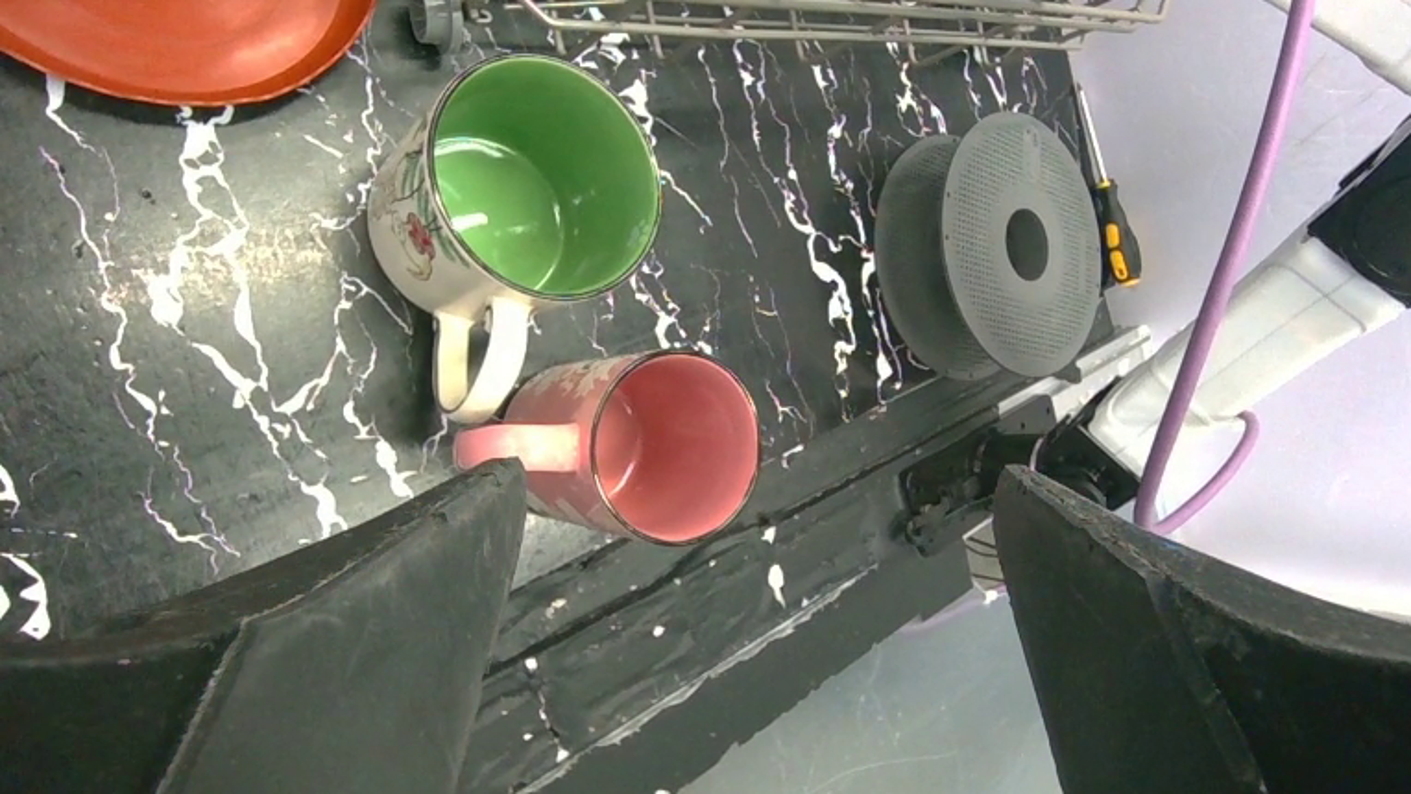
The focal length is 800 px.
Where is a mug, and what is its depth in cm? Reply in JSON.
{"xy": [514, 191], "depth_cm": 40.9}
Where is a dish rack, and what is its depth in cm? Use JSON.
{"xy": [916, 6], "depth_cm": 41.7}
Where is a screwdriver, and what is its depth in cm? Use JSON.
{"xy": [1123, 252], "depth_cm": 77.3}
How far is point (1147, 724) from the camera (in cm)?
9.0
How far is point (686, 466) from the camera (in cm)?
39.9
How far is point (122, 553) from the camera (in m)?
0.321
